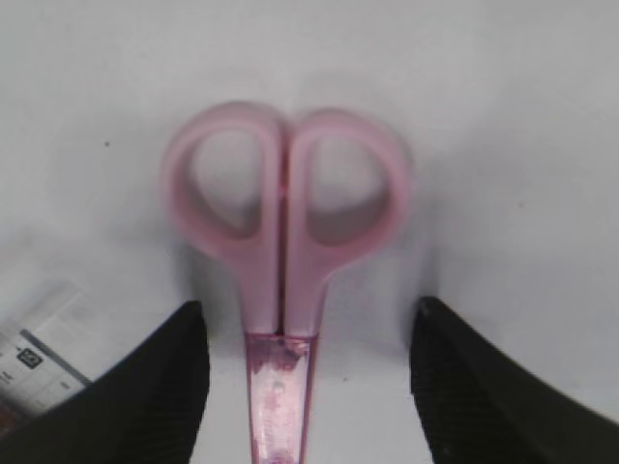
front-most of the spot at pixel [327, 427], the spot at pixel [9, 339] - The spot at pixel [9, 339].
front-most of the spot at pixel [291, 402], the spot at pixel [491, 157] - The spot at pixel [491, 157].
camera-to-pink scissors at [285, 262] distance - 11.3 cm.
